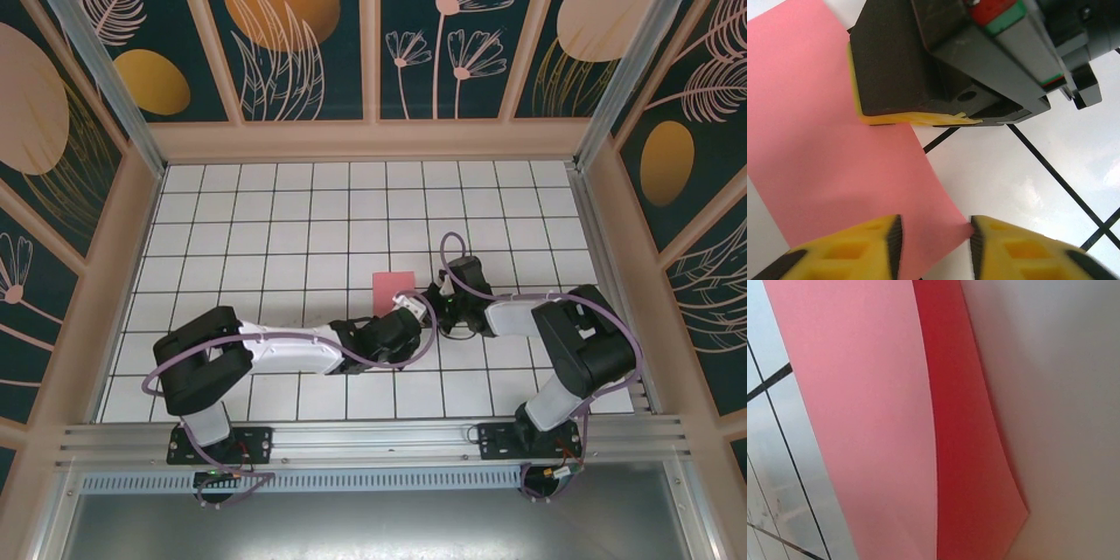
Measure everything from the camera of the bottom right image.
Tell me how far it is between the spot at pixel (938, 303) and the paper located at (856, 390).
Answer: 5 cm
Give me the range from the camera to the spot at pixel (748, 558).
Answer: 47 cm
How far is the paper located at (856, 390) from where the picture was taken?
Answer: 12 cm
